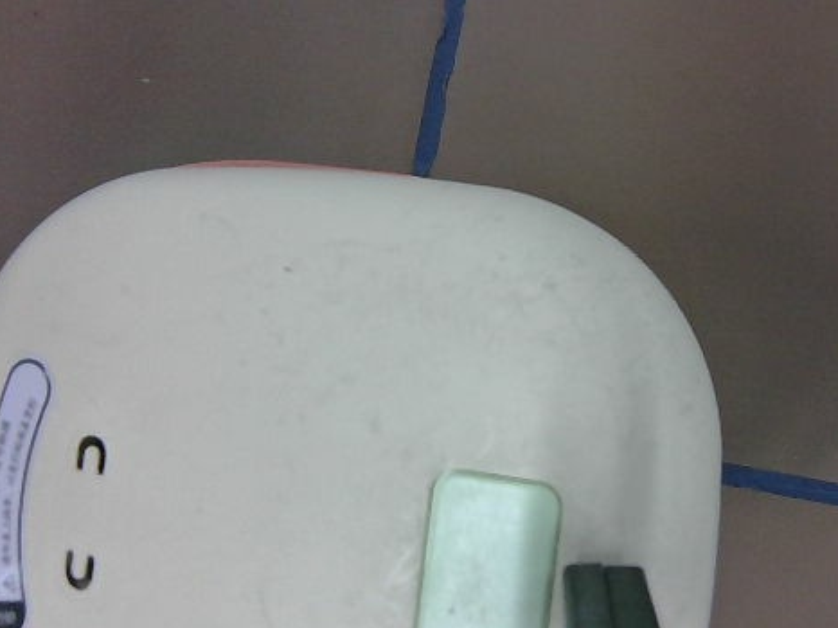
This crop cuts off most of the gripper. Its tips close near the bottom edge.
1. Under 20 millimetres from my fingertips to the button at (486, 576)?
No.
